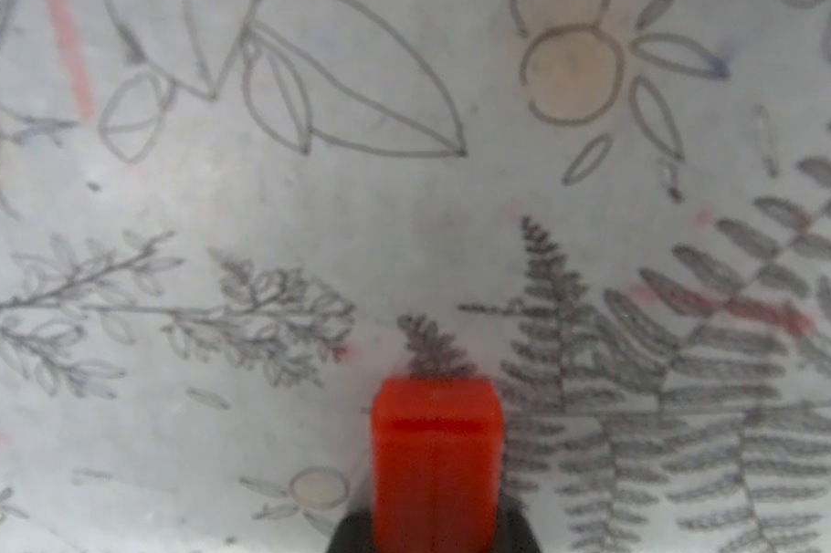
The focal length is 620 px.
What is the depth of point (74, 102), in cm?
6.6
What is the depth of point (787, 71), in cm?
6.5
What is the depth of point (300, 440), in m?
0.087
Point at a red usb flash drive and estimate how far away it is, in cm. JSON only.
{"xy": [436, 419], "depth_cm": 7.8}
